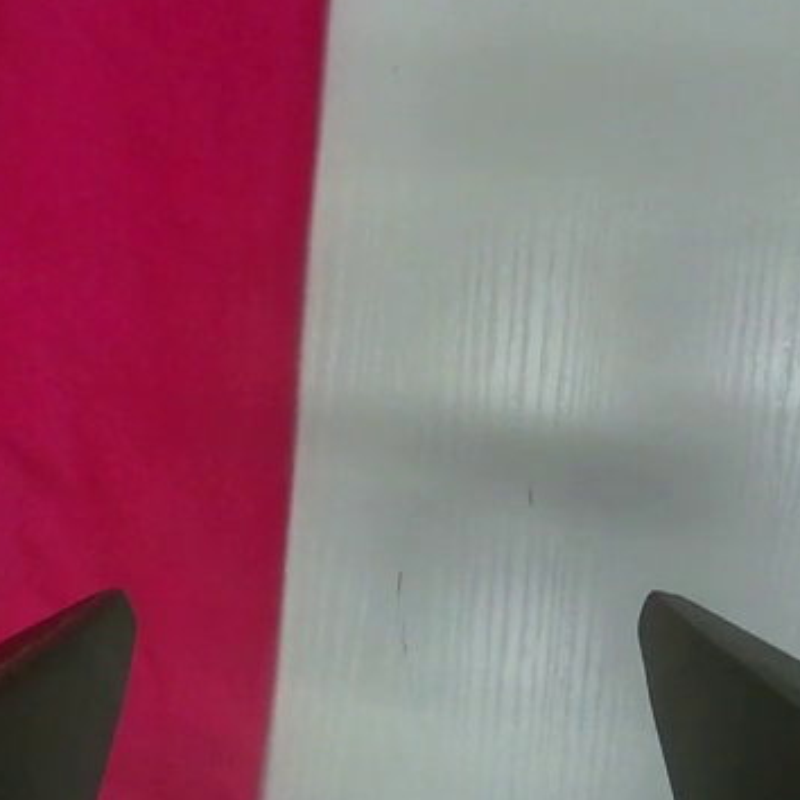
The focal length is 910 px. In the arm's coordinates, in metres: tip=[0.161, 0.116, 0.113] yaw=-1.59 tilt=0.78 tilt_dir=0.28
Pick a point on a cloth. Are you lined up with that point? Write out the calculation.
Cloth: at (35, 170)
Going straight down, the gripper lands at: (510, 510)
Error right in the picture ≈ -0.143 m
Error up in the picture ≈ 0.101 m
Picture right, in the arm's axes = (cos(yaw), sin(yaw)) = (cos(-1.59), sin(-1.59)) = (-0.019, -1.000)
Picture up, in the arm's axes = (-sin(yaw), cos(yaw)) = (1.000, -0.019)
Move = error right × picture right + error up × picture up = -0.143 × (-0.019, -1.000) + 0.101 × (1.000, -0.019) = (0.104, 0.141) m
Target = tip + move = (0.161, 0.116) + (0.104, 0.141) = (0.265, 0.257) m
Length of the move = √(0.104² + 0.141²) = 0.175 m
Lined up (within 0.02 m)? 0.175 ≥ 0.02, so no
